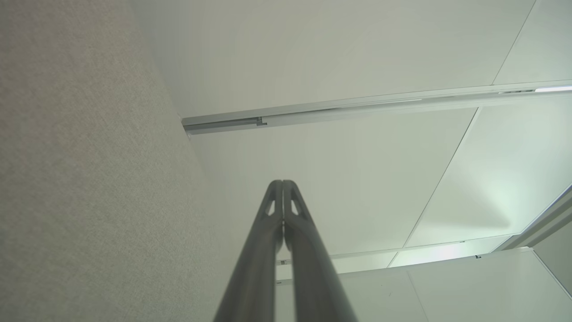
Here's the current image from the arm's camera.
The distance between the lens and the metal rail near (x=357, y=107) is 28 inches.
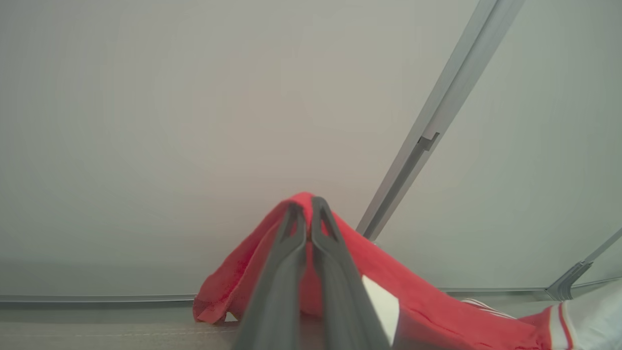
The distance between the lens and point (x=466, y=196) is 20 inches.
